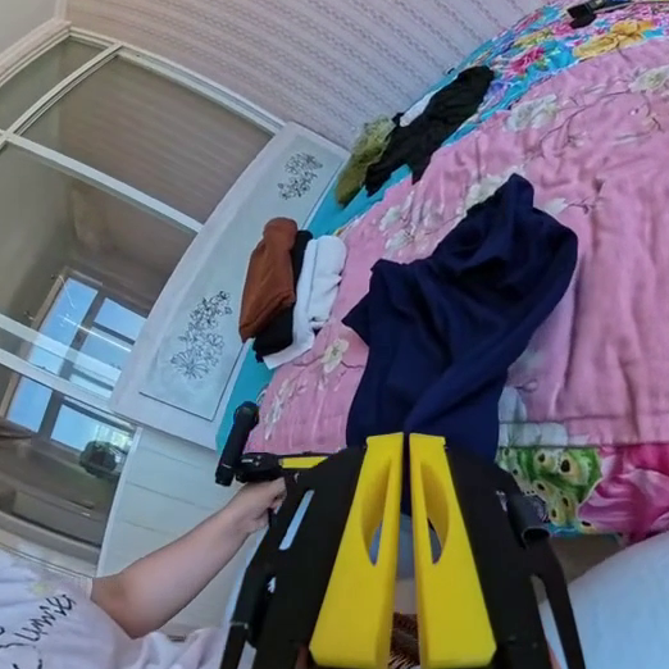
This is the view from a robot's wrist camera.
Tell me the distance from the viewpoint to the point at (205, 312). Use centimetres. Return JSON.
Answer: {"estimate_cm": 154.8}
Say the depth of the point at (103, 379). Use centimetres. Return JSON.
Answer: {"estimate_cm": 139.8}
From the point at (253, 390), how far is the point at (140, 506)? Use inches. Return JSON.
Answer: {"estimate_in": 29.8}
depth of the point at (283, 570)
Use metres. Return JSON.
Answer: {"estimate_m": 0.065}
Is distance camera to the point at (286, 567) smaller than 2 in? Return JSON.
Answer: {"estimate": false}
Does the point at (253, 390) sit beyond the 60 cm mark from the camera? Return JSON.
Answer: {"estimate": true}
